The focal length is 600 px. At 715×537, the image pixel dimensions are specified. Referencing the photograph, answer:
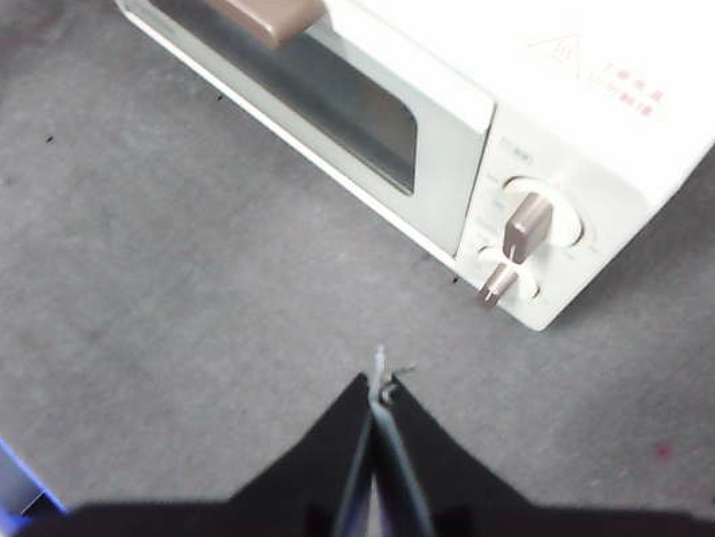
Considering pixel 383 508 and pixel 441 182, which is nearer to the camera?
pixel 383 508

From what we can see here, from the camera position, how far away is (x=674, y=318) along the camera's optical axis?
0.377 meters

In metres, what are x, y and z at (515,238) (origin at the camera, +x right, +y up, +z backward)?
(0.061, 0.011, -0.233)

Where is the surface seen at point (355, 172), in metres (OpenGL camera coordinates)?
(-0.001, 0.057, -0.364)

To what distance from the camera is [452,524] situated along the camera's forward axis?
6.6cm

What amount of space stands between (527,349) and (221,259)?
20.7 cm

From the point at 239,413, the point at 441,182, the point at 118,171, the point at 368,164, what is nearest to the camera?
the point at 441,182

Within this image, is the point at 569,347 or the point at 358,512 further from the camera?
the point at 569,347

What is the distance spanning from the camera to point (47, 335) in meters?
0.393

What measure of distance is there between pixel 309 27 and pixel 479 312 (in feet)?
0.673

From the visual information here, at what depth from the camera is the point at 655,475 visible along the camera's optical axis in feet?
1.139

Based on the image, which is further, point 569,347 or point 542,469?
point 569,347

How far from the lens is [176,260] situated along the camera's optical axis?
0.407m

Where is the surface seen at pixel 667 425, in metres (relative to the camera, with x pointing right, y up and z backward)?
(0.184, -0.094, -0.356)

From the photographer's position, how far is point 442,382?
37.2cm

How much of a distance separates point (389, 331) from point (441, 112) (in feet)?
0.585

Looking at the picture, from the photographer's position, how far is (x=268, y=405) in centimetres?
37.3

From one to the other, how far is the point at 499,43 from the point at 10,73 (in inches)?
15.77

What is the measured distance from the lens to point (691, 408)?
1.175 ft

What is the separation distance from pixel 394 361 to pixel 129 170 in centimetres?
22.8

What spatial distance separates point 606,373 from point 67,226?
0.364 m

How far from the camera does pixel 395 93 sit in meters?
0.254

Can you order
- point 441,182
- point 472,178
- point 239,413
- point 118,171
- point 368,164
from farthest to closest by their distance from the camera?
point 118,171 → point 239,413 → point 368,164 → point 441,182 → point 472,178
